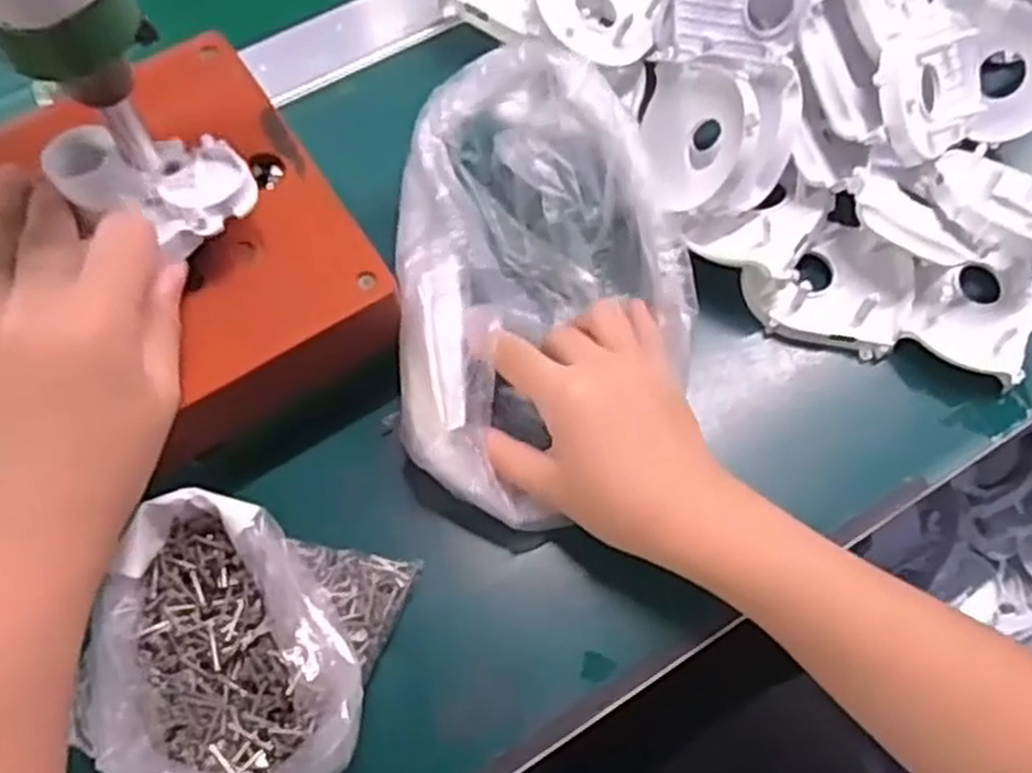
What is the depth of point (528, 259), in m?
0.362
